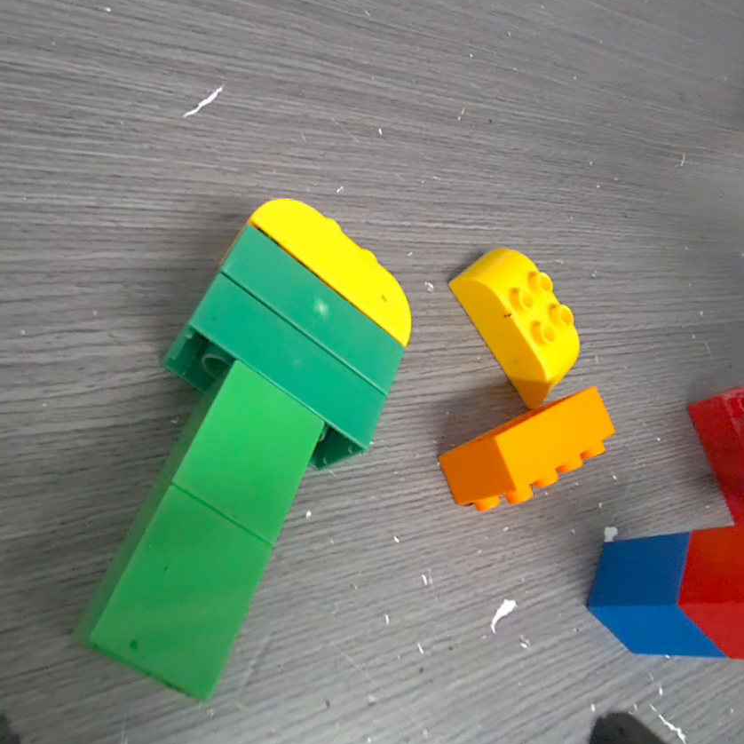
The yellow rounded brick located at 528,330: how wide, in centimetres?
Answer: 4 cm.
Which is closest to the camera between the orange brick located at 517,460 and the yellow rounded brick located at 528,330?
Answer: The orange brick.
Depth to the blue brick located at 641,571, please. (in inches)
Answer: 9 in.
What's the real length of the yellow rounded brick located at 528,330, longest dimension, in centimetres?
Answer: 6 cm.
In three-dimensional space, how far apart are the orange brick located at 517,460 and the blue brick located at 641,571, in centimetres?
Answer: 8 cm.
